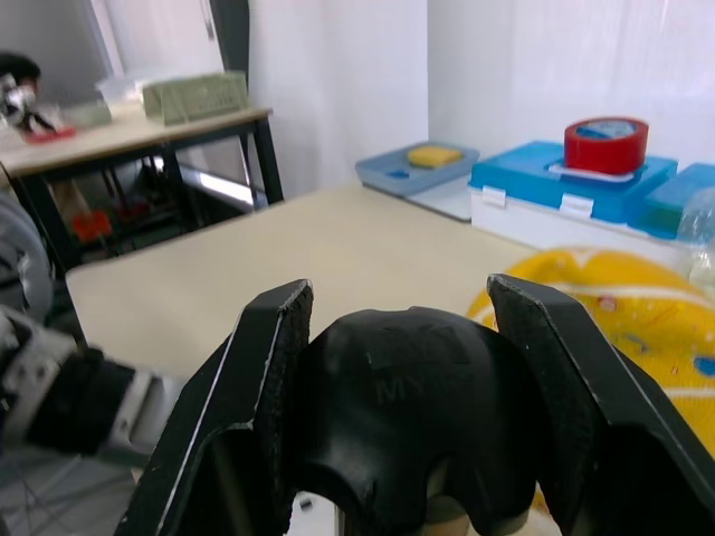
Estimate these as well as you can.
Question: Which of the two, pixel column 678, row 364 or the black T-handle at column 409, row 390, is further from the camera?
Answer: Pixel column 678, row 364.

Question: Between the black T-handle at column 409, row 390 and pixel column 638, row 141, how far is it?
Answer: About 649 millimetres.

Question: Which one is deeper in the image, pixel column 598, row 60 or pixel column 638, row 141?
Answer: Pixel column 598, row 60.

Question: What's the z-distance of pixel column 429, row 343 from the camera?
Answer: About 75 millimetres.

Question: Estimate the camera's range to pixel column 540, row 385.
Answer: About 71 millimetres.

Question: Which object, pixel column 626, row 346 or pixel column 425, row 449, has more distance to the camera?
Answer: Pixel column 626, row 346.

